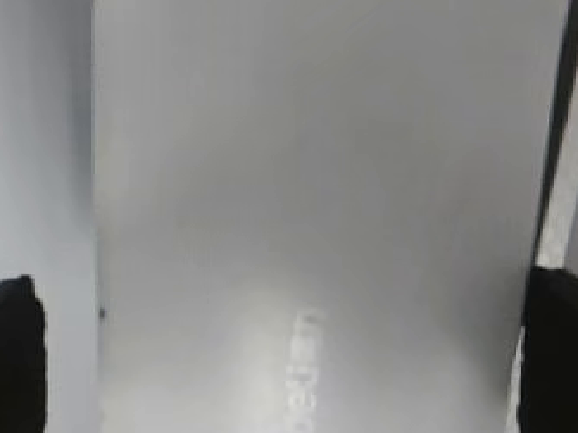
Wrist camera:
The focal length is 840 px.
What's the lateral misalignment of the eraser relative to the jaws?
Answer: 0.6 cm to the right
What's the z-distance of the eraser from the camera?
Answer: roughly 11.6 cm
